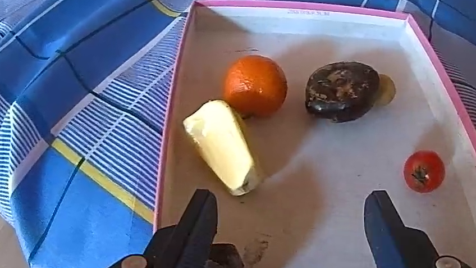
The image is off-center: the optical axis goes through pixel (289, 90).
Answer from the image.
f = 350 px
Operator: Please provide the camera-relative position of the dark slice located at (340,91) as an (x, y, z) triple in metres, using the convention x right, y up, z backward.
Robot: (0.032, 0.009, -0.211)
